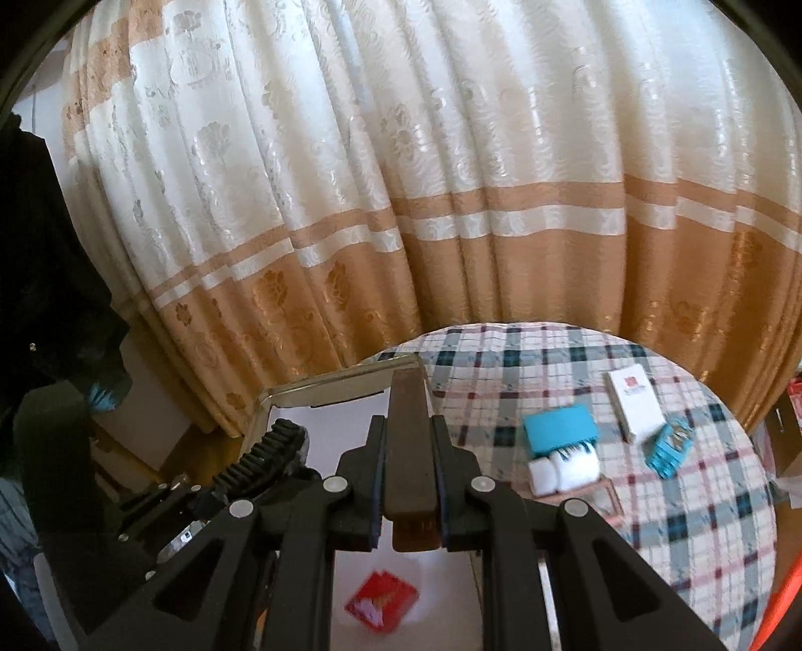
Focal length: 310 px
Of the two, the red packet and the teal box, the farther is the teal box.
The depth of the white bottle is 7.9 inches.
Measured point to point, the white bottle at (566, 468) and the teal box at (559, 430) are 1.6 inches apart.
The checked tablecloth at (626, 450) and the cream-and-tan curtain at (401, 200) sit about 16.3 inches from each other.
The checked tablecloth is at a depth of 8.6 inches.
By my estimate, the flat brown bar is 3.9 inches from the camera.
